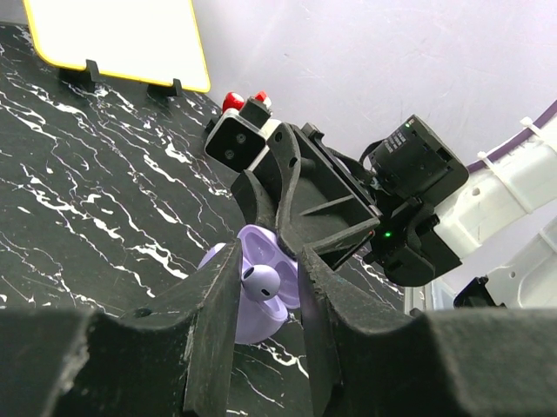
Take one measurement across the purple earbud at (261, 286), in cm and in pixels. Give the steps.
Actual size ≈ 1.6 cm
Edges: (256, 265), (265, 300)
Apparent size = √((265 - 256)² + (300 - 265)²) = 36 px
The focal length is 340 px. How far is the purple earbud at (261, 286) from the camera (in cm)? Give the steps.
Depth = focal length · actual size / apparent size = 340 · 1.6 / 36 = 15.1 cm
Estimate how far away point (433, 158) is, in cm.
26.4
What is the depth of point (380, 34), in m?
0.58
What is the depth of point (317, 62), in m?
0.63
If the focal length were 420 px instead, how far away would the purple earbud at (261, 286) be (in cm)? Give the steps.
Depth = focal length · actual size / apparent size = 420 · 1.6 / 36 = 18.7 cm
